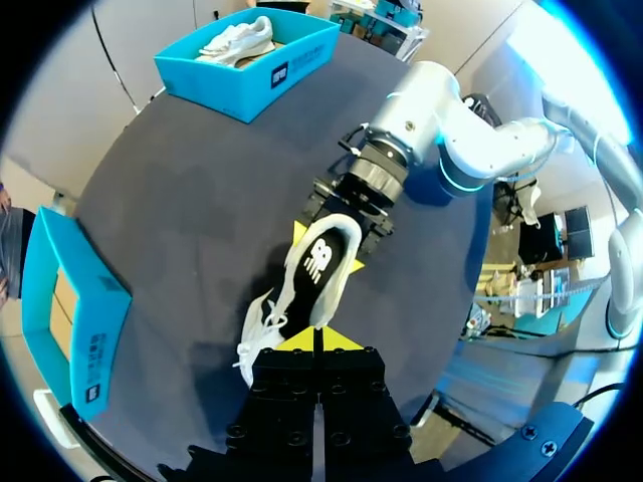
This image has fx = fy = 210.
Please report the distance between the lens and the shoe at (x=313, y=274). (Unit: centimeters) Close to 25.2 cm.
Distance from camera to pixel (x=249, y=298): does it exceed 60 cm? no
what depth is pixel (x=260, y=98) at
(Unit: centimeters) Its depth is about 33.9 cm.
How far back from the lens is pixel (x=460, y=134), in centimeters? 22.7 cm from the camera.
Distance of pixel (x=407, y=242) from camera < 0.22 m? no
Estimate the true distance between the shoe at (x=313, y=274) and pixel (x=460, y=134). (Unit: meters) roughly 0.290 m
